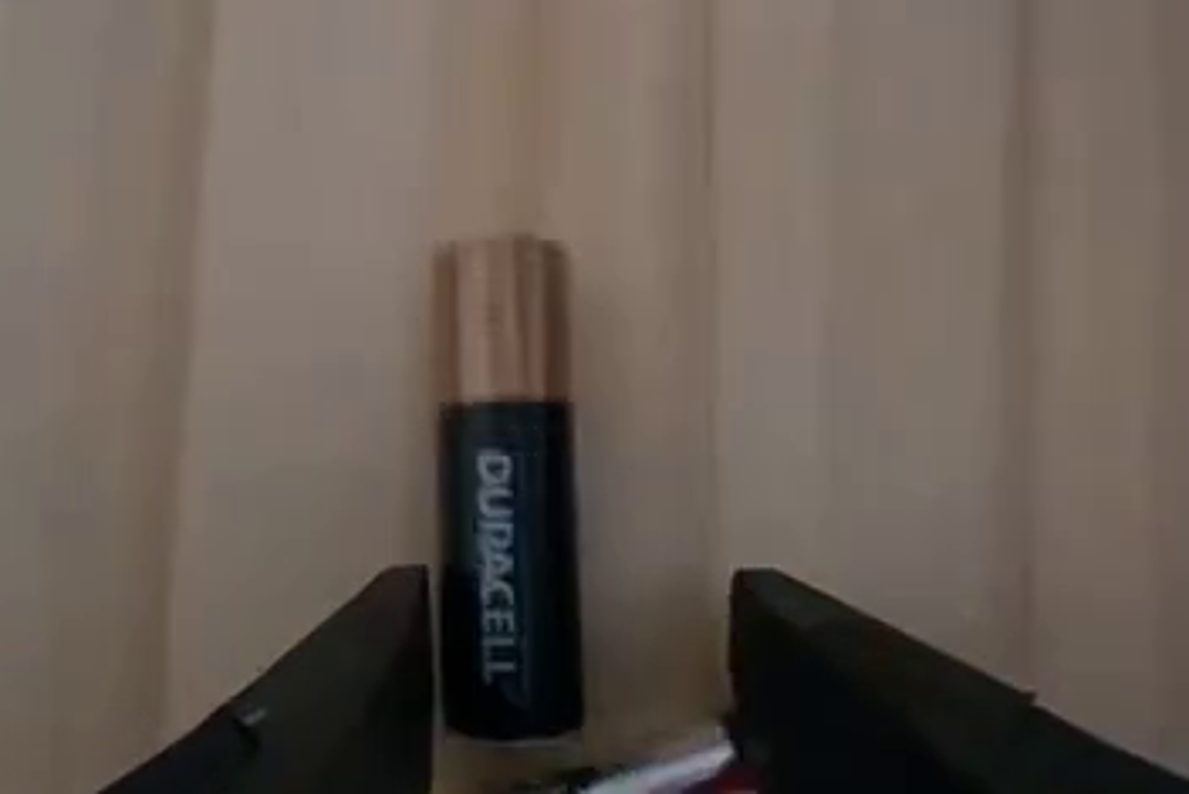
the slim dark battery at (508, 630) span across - 1.2cm
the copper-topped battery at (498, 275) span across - 1.3cm
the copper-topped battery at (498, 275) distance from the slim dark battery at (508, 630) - 3.4cm
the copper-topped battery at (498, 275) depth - 10.8cm
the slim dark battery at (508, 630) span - 4.8cm
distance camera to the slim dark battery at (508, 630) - 10.0cm
